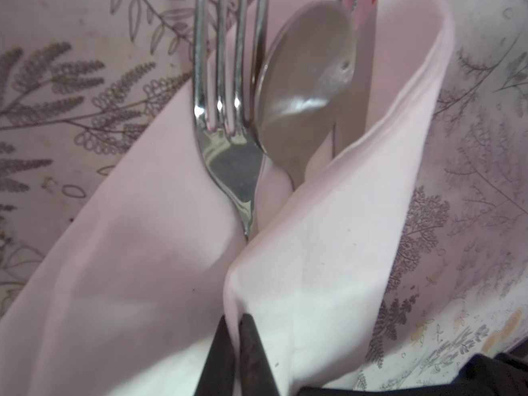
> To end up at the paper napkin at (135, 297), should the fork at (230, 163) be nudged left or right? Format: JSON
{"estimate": "left"}
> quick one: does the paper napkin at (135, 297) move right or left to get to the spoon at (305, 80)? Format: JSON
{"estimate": "right"}
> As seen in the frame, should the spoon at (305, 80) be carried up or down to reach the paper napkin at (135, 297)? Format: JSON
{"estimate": "down"}
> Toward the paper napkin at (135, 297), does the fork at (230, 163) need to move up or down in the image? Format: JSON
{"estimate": "down"}
